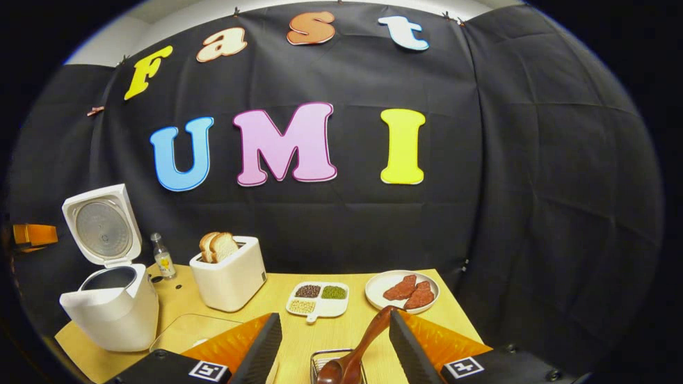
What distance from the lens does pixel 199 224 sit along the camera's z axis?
710 millimetres

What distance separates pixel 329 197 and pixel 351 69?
0.54 meters

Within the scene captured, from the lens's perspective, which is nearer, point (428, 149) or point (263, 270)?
point (263, 270)

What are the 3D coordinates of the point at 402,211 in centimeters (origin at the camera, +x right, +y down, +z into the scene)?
(21.6, 7.3, 75.8)

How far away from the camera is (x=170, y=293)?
47.6cm

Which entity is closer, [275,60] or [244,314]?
[244,314]

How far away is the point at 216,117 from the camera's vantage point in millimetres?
663

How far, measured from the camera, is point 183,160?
0.67 metres

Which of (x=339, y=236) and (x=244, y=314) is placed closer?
(x=244, y=314)

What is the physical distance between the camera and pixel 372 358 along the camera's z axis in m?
0.29

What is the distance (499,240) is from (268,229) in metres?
0.87

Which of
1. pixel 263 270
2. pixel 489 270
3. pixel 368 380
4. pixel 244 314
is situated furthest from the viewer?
pixel 489 270

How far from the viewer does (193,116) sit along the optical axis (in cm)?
65.1

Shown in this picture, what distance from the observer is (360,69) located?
68.0cm

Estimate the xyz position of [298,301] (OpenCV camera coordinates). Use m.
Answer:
(-0.110, 0.314, 0.490)

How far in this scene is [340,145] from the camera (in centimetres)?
71.3

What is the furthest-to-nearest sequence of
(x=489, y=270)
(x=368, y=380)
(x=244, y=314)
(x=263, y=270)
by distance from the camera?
(x=489, y=270) > (x=263, y=270) > (x=244, y=314) > (x=368, y=380)

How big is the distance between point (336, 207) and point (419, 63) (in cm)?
72.3

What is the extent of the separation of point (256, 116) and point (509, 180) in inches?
36.68

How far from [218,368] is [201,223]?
0.82m

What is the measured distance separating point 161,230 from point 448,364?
102.9cm

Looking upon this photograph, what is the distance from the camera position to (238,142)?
68.6 centimetres

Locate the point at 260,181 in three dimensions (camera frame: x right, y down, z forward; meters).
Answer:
(-0.272, -0.043, 0.712)
